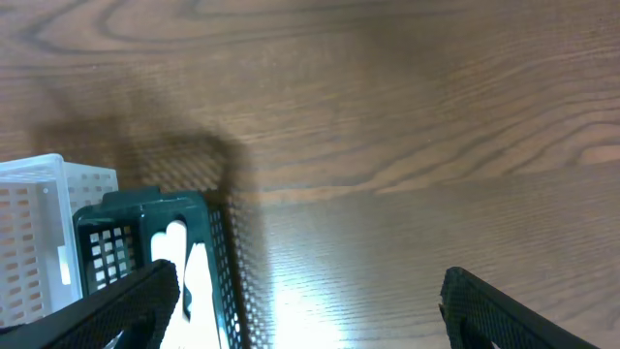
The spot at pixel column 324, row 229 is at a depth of 358mm.
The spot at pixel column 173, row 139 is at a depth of 370mm.
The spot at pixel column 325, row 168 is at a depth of 359mm.
